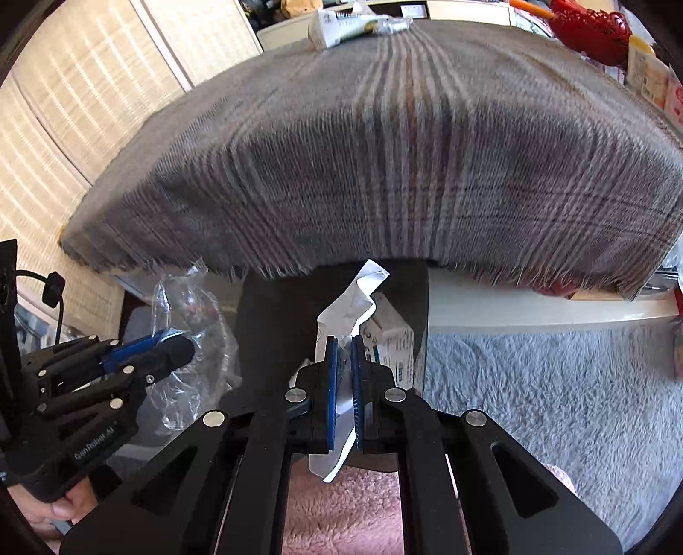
Depth check: is the small box located at 395,345 in front of the crumpled white paper located at 356,299 from the camera's point of view? Return a boolean.
false

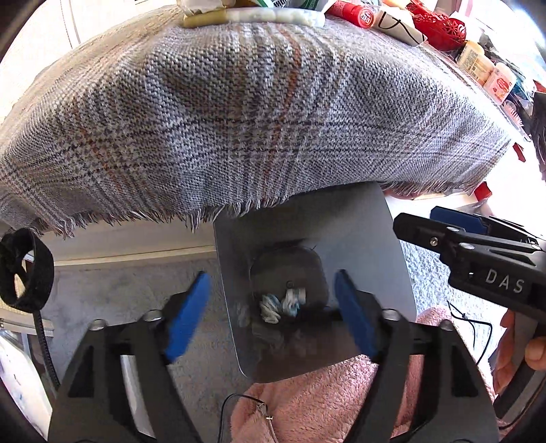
Depth check: is the dark grey bin located at 306,225 in front of the plaid tablecloth located at 256,120 from the camera's point of view? Return a boolean.
false

